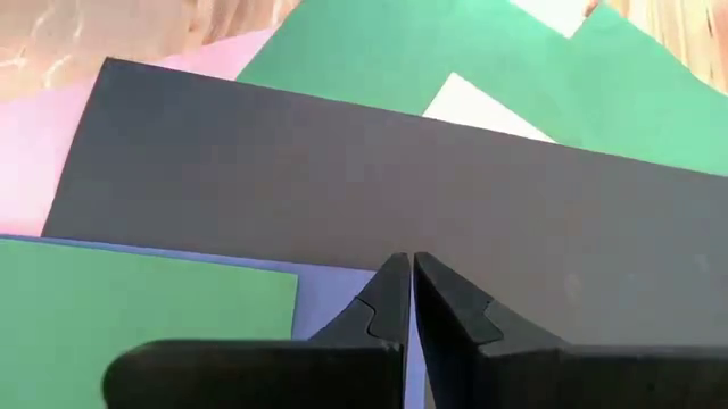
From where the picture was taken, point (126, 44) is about 0.15 metres away.
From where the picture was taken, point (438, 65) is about 0.17 metres away.
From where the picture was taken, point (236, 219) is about 0.14 metres away.
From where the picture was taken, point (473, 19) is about 0.18 metres away.
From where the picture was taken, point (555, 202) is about 0.16 metres away.
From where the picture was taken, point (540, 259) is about 0.16 metres away.
